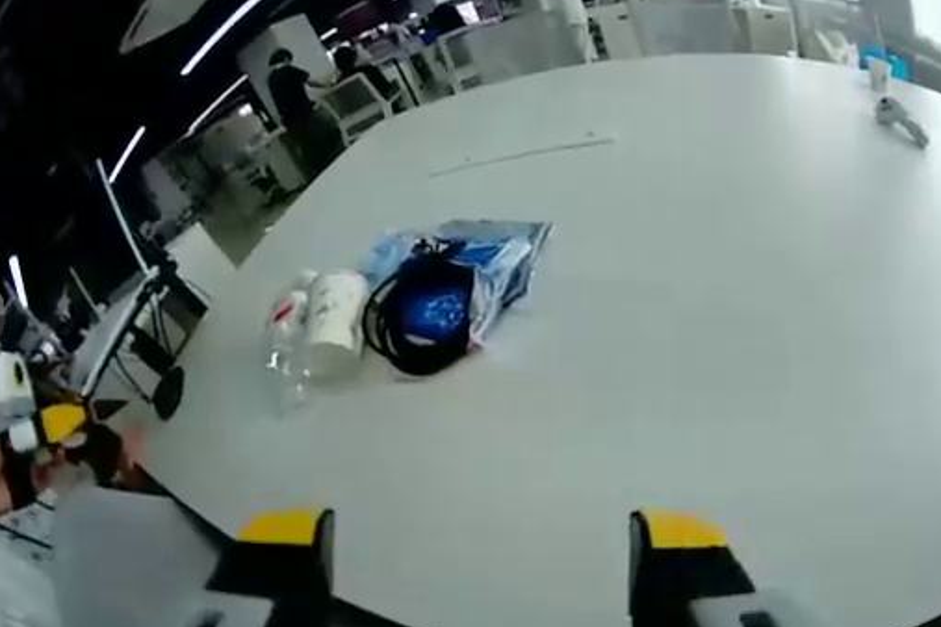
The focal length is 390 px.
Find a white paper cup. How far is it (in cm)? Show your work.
Pixel: (336, 292)
Opposite edges: (328, 377), (341, 270)
Span in pixels = √((341 − 328)² + (377 − 270)²) = 108 px
Real span ≈ 10.1 cm
Distance = focal length × real span ÷ span in pixels = 390 × 10.1 ÷ 108 = 36.5 cm
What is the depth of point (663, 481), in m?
0.194
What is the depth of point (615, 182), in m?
0.395
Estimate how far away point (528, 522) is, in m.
0.209
